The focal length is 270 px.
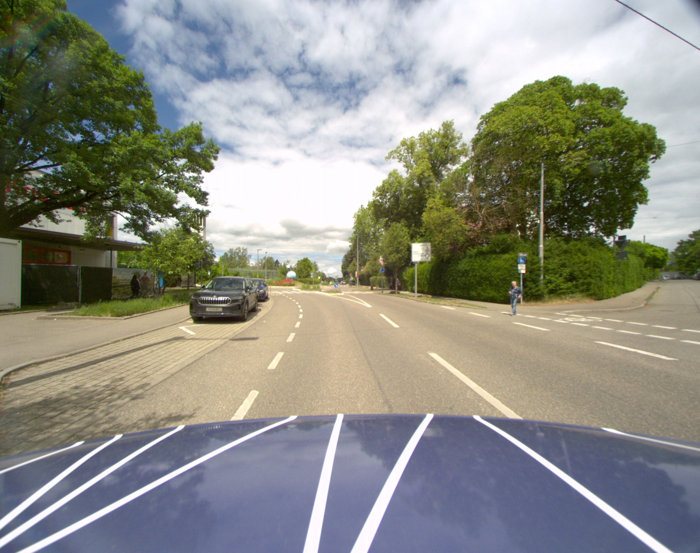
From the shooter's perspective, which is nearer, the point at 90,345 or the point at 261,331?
the point at 90,345

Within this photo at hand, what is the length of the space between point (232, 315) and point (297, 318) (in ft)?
9.84

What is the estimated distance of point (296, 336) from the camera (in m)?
7.82

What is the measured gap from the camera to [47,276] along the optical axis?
11.8 m

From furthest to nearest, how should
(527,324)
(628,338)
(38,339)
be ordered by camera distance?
(527,324)
(628,338)
(38,339)

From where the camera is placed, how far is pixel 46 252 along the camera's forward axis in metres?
22.3

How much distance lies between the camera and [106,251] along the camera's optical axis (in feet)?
93.3

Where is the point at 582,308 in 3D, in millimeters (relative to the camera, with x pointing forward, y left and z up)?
(14269, -12125, -1672)

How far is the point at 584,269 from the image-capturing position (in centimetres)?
1635

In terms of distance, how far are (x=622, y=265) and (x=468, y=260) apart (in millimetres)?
10932

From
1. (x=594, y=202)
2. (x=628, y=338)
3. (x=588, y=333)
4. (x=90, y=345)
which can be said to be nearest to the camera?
(x=90, y=345)

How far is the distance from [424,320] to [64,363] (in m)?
10.1

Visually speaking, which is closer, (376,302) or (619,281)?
(376,302)

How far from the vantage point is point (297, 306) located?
51.0 ft

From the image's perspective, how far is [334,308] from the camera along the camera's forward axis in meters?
14.9

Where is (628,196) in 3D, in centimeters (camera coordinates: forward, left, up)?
(1738, -1737, 497)

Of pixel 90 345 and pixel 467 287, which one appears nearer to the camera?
pixel 90 345

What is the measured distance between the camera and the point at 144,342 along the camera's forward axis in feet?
22.2

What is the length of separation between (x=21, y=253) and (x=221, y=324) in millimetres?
9114

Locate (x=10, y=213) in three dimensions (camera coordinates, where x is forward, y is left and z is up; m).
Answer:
(14.49, 19.38, 3.57)

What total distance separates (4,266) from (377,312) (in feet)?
49.8

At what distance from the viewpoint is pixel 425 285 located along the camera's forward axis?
2899cm

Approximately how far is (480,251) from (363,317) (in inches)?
497
